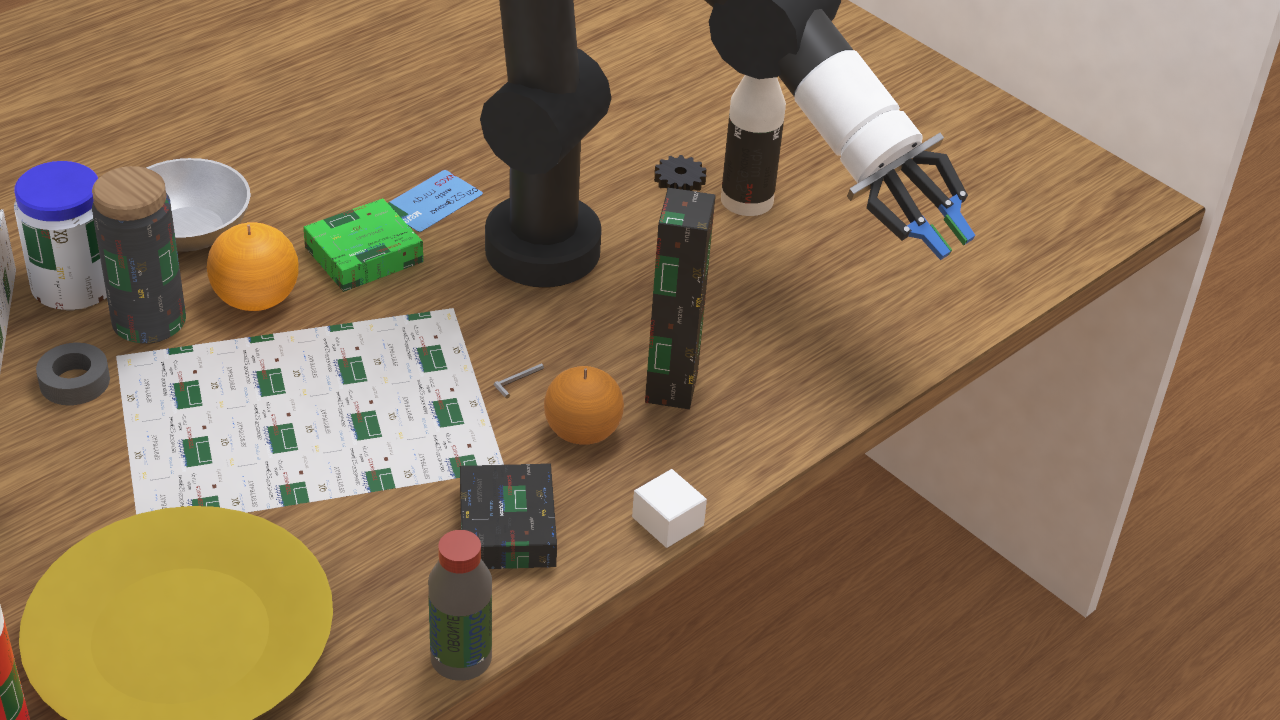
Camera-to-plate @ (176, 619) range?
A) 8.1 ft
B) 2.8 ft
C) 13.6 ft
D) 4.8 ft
D)

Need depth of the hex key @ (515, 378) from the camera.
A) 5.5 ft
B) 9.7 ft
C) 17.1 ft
A)

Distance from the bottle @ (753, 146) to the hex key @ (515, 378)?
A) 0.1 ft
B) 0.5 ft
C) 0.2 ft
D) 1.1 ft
D)

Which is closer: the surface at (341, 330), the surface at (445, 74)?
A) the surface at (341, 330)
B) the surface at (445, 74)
A)

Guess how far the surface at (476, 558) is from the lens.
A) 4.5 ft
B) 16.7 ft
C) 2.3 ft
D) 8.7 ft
A)

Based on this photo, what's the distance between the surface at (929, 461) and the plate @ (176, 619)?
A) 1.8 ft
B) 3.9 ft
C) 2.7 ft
B)

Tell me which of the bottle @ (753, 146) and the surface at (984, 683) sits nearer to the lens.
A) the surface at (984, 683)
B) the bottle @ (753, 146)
B)

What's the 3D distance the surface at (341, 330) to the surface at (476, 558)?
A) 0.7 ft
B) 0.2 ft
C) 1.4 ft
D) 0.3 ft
C)

